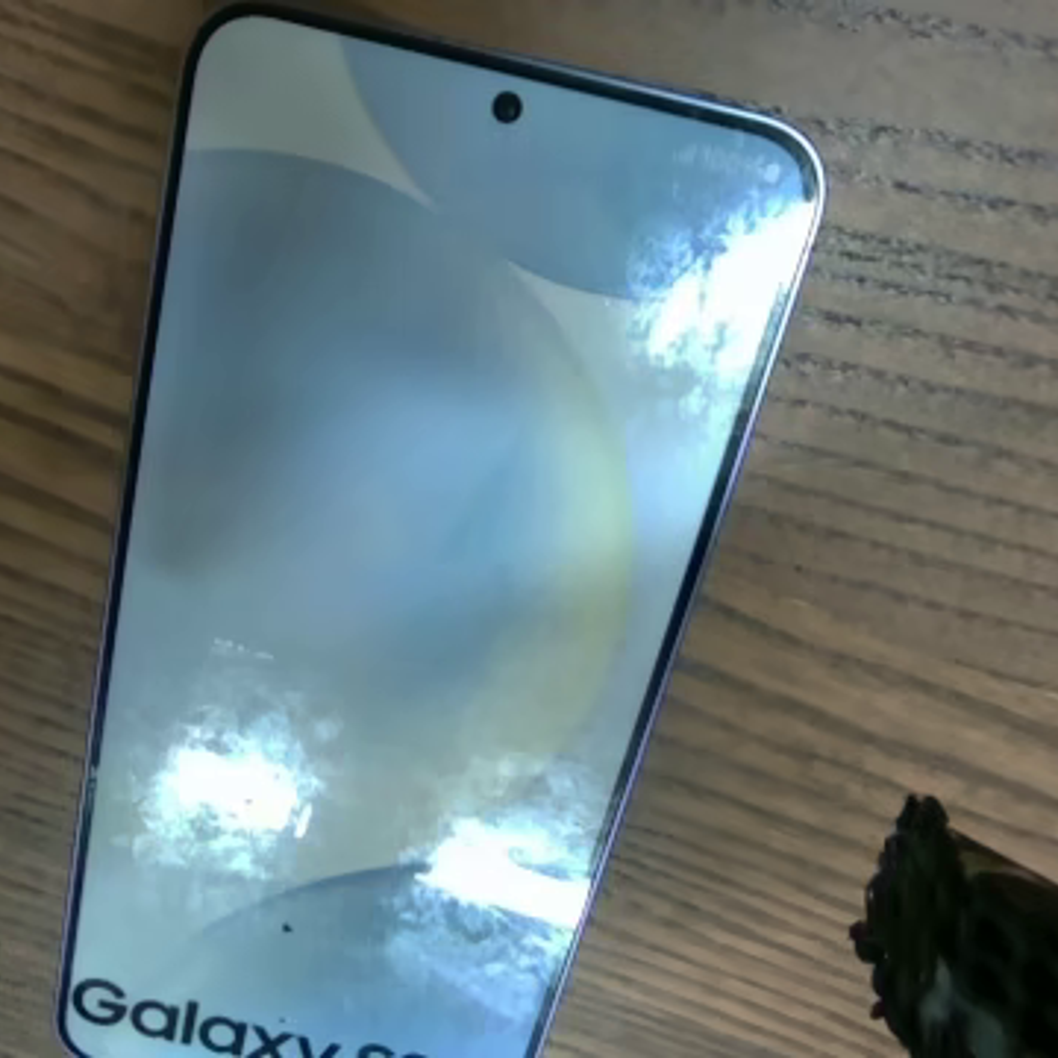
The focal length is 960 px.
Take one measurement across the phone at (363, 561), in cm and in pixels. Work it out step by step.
True size ≈ 7.4 cm
Edges: (120, 522), (686, 613)
Size in the image = √((686 − 120)² + (613 − 522)²) = 573 px
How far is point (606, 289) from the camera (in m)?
0.111
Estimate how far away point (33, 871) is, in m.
0.152
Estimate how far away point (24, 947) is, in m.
0.156
